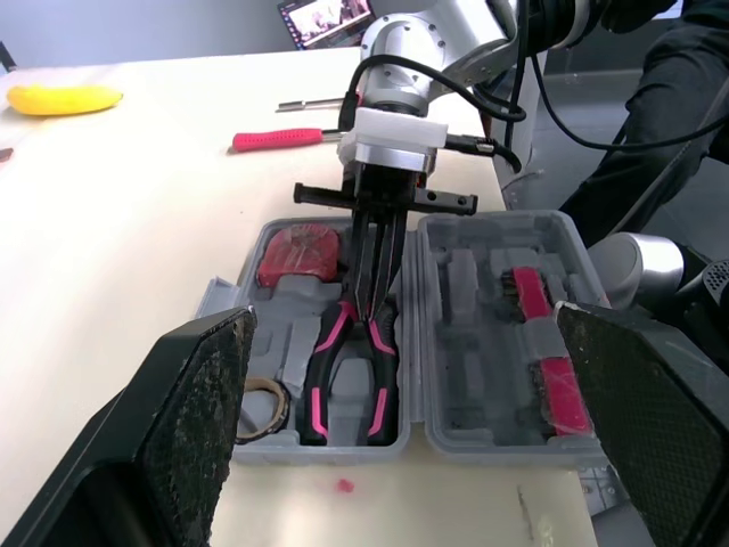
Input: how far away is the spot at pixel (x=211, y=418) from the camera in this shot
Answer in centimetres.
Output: Somewhere near 7.5 cm.
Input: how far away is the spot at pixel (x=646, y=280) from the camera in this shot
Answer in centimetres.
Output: Somewhere near 42.0 cm.
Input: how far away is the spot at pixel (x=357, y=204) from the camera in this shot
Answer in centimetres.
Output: Somewhere near 29.0 cm.
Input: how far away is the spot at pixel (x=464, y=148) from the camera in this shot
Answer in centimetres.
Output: Somewhere near 25.0 cm.
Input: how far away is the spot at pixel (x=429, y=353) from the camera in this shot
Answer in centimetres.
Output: Somewhere near 26.3 cm.
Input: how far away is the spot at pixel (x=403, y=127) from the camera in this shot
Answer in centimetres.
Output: Somewhere near 22.4 cm.
